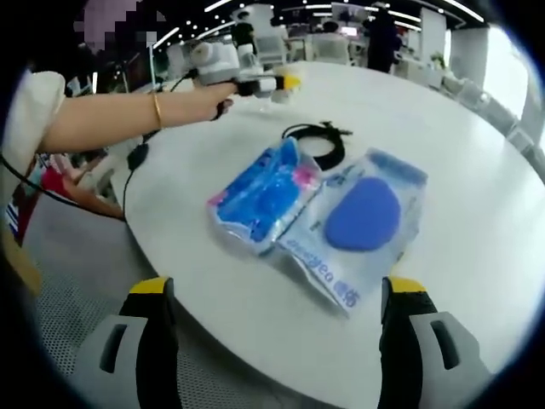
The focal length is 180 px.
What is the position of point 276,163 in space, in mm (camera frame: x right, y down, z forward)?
(0, -47, 222)

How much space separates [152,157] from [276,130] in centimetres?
31.7

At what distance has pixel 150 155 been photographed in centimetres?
38.4

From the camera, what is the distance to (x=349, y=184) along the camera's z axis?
221mm

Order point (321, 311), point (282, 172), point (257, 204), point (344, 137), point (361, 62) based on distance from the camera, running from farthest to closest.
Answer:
point (361, 62), point (344, 137), point (282, 172), point (257, 204), point (321, 311)

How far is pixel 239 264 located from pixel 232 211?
57 millimetres

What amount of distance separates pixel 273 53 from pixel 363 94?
253.2cm

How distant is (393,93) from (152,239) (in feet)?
2.53

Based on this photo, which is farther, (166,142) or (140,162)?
(166,142)

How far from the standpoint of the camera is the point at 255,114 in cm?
40.2

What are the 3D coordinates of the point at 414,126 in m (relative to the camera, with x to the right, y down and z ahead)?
(0.326, -0.177, 0.307)

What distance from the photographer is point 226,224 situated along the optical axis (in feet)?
0.58

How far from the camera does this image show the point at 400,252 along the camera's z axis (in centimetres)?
14.8

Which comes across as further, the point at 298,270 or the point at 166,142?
the point at 166,142

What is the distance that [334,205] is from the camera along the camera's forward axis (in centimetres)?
20.6

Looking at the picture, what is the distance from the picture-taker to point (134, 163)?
350 millimetres

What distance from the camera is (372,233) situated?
17.0cm
